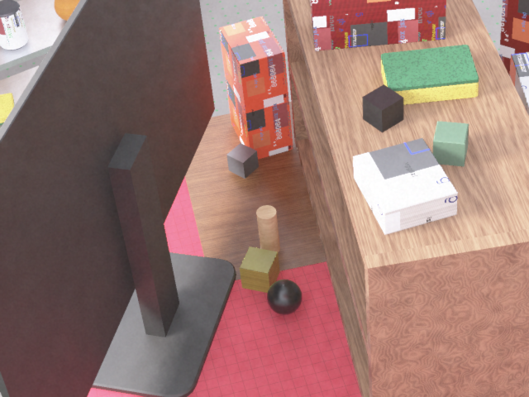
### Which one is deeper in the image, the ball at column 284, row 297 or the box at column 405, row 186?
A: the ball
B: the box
A

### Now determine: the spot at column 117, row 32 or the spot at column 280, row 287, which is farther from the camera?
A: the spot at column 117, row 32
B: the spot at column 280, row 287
B

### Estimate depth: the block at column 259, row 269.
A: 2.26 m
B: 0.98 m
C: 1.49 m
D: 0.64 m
C

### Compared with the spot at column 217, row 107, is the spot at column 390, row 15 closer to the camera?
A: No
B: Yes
B

